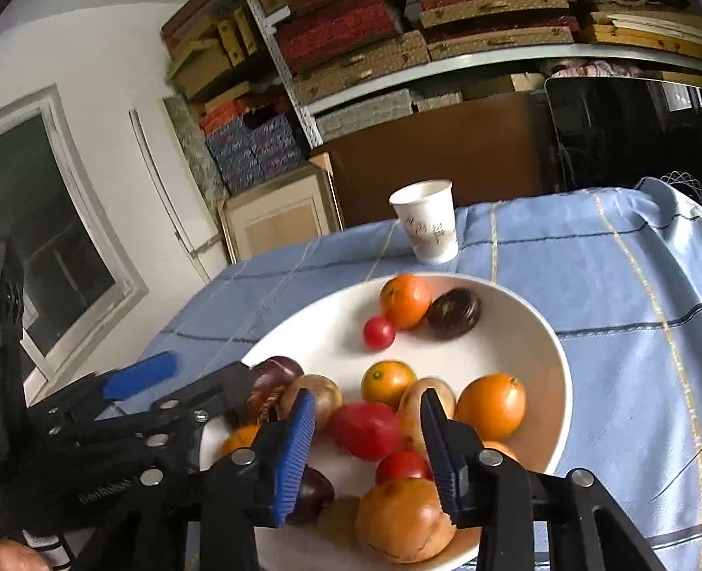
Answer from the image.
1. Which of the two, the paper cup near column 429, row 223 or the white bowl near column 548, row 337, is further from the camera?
the paper cup
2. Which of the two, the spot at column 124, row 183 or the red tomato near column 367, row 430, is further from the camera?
the spot at column 124, row 183
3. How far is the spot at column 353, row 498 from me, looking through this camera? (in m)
0.136 m
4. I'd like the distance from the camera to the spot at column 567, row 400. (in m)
0.127 m
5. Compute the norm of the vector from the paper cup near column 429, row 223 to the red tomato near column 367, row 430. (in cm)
24.4 cm
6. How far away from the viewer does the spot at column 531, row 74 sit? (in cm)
84.9 cm
